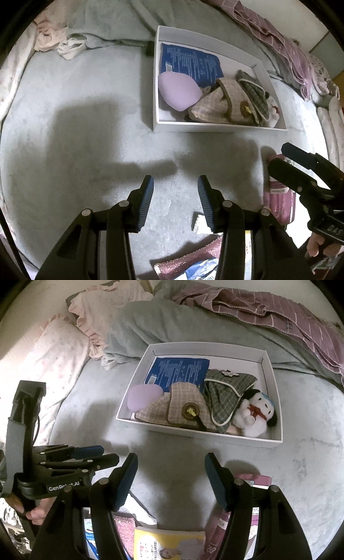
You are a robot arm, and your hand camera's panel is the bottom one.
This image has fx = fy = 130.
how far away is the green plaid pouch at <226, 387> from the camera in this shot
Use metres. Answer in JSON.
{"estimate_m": 0.167}
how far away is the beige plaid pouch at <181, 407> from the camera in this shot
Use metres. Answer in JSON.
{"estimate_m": 0.182}
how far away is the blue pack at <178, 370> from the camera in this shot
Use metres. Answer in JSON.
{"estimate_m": 0.258}
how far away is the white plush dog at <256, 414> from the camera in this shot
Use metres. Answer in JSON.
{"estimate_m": 0.145}
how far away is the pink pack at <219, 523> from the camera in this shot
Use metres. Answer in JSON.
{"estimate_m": 0.110}
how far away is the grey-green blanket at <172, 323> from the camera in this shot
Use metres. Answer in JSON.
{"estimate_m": 0.251}
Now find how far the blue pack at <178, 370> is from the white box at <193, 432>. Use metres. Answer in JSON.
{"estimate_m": 0.148}
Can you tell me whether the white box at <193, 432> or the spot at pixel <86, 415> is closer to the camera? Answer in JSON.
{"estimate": "white box at <193, 432>"}
